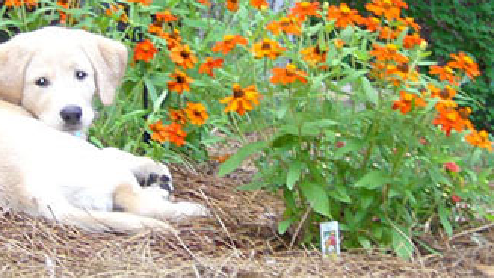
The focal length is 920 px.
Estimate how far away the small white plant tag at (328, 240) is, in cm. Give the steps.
Endpoints: (329, 221), (330, 255)
True size ≈ 11.6 cm
Size in pixels = √((330 − 329)² + (255 − 221)²) = 34 px
Distance = focal length × true size ÷ size in pixels = 920 × 11.6 ÷ 34 = 313.9 cm
